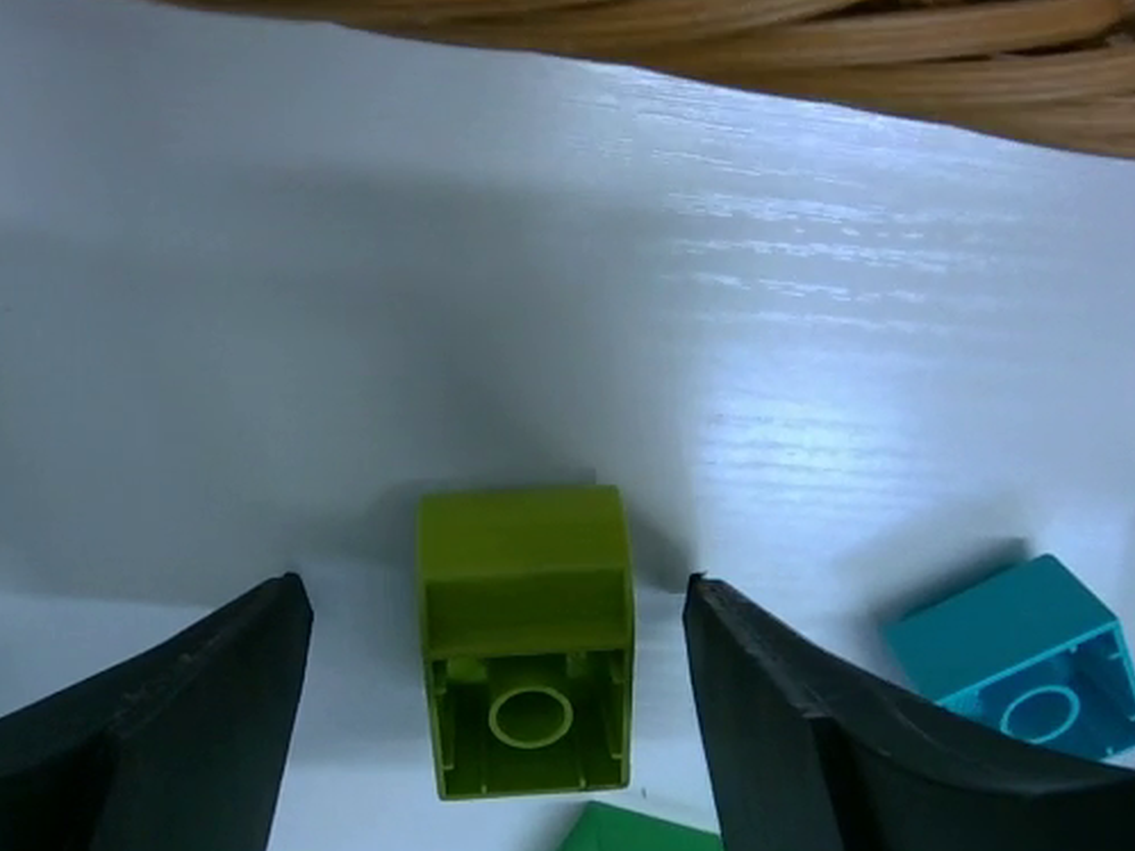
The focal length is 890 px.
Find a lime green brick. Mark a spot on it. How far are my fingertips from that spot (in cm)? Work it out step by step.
Where the fingertips would meet: pixel (491, 596), depth ~ 14.9 cm
Lime green brick: pixel (526, 585), depth ~ 13.0 cm
Ahead = object depth - fingertip depth = 13.0 - 14.9 = -1.9 cm
Right of the fingertips ~ 0.6 cm
Down from the fingertips ~ -0.4 cm
Distance = sqrt(ahead**2 + right**2 + down**2) = sqrt((-1.9)**2 + 0.6**2 + (-0.4)**2) = 2.0 cm
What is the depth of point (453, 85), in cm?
11.4
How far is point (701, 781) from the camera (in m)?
0.180
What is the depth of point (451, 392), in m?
0.135
